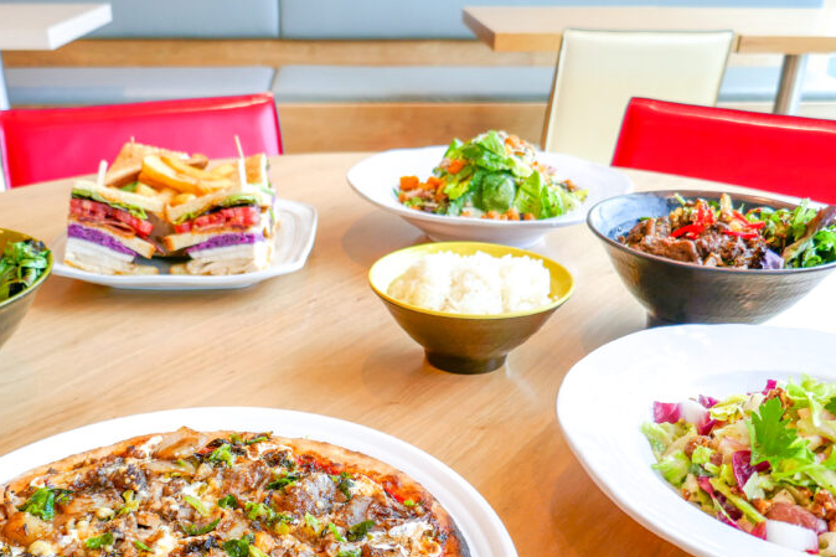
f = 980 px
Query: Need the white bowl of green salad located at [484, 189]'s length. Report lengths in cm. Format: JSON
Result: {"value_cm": 26.7}
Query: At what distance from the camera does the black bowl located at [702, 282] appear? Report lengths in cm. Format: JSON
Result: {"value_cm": 69.8}
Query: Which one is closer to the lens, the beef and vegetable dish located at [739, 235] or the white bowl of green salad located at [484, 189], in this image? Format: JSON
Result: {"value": "beef and vegetable dish"}
